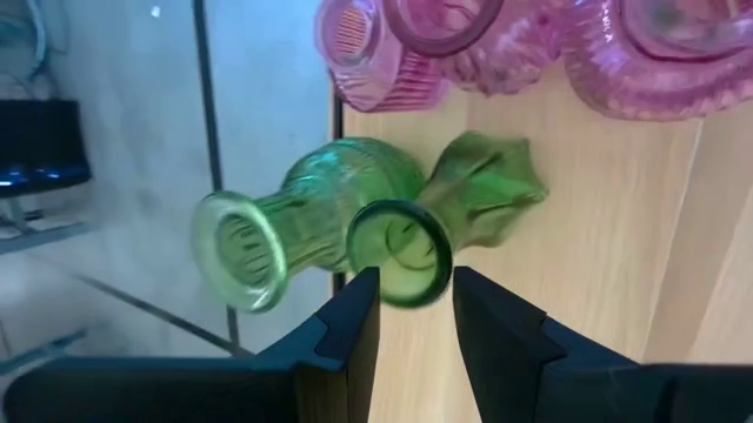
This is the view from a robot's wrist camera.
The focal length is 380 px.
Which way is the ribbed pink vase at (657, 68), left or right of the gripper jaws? right
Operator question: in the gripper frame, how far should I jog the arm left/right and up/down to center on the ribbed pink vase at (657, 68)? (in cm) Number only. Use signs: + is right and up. 6.1, 5.8
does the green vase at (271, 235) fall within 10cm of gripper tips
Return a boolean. True
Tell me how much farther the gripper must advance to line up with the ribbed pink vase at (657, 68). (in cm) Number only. 0.8
